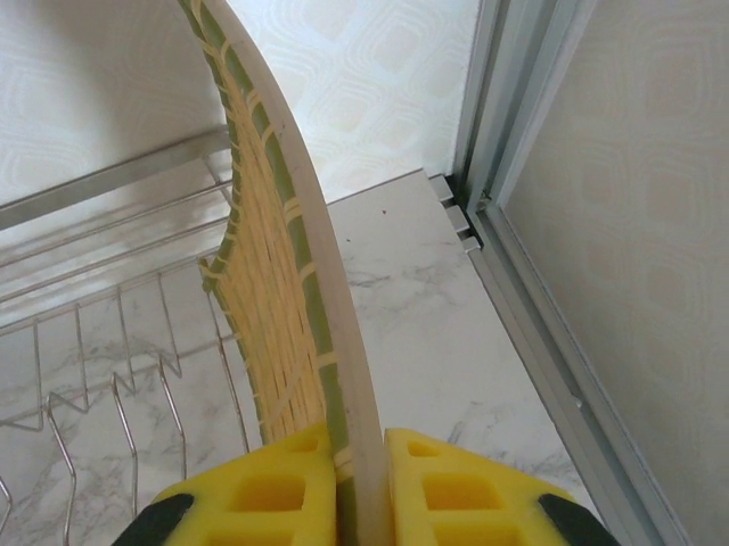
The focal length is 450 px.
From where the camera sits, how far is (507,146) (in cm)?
30.7

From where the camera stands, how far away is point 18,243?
257 mm

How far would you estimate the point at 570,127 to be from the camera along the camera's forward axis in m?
0.26

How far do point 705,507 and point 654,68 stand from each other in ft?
0.81

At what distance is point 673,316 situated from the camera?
0.759 feet

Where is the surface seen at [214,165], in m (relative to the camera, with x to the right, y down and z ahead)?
(-0.086, -0.064, 0.258)

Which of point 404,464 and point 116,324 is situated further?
point 116,324

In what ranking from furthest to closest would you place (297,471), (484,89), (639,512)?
(639,512), (484,89), (297,471)

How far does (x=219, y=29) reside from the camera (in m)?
0.10

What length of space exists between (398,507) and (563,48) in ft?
0.80

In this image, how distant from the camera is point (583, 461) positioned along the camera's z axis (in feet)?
0.94

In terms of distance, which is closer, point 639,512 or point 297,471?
point 297,471

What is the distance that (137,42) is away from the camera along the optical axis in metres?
0.18

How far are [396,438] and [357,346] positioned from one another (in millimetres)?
23

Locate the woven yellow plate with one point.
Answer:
[273, 296]

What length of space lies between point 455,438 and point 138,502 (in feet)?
0.68

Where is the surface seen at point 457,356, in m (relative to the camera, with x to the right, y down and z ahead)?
(0.063, 0.054, 0.301)

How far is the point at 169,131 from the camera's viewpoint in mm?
229
